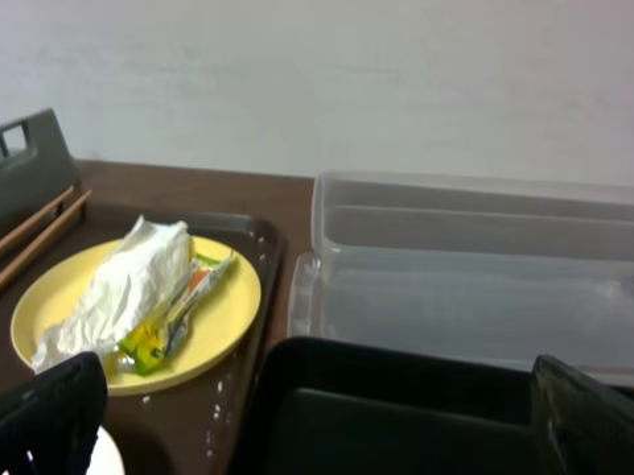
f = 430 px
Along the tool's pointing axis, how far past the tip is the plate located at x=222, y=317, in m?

0.216

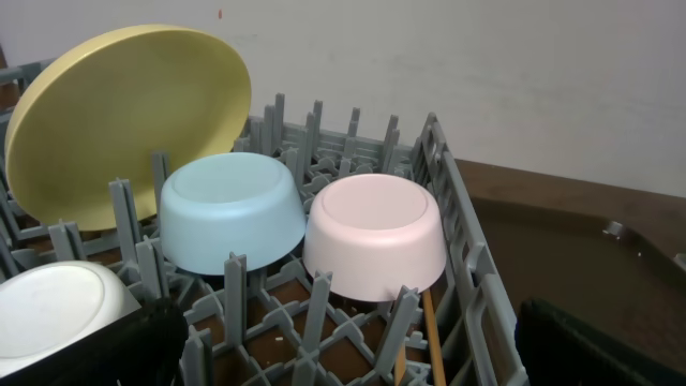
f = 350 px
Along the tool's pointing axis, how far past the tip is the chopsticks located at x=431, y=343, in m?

0.115

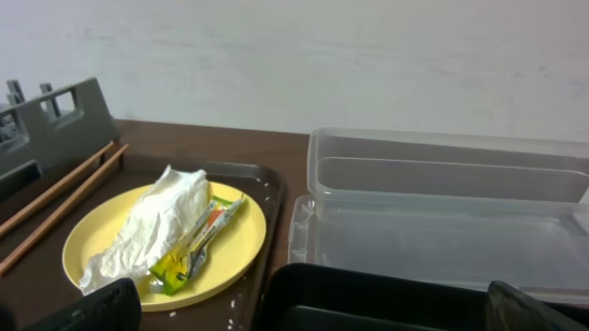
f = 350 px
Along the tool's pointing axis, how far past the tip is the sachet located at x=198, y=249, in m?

0.200

